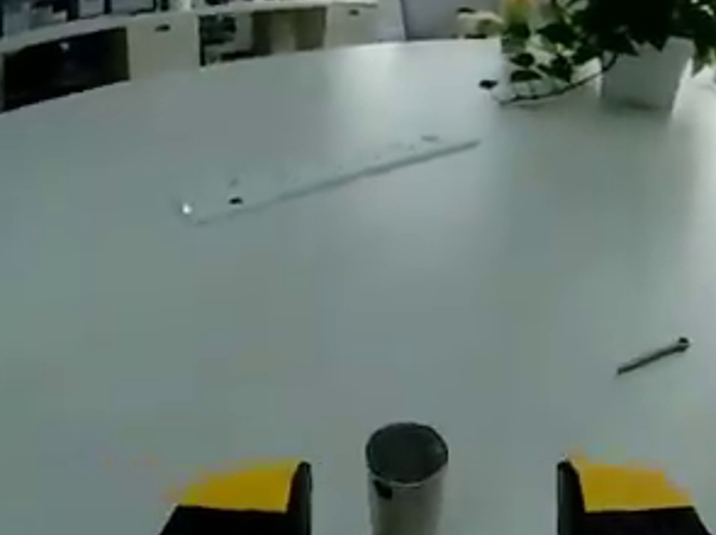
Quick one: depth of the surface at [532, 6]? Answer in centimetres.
Around 96.8 cm.
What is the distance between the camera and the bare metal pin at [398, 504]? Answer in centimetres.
11.4 cm or so.
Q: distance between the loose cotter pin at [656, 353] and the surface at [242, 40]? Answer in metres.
roughly 4.409 m
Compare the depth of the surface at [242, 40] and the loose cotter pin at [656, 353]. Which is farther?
The surface at [242, 40].
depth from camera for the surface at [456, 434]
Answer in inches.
7.7 in or so.
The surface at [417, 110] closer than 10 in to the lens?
No.
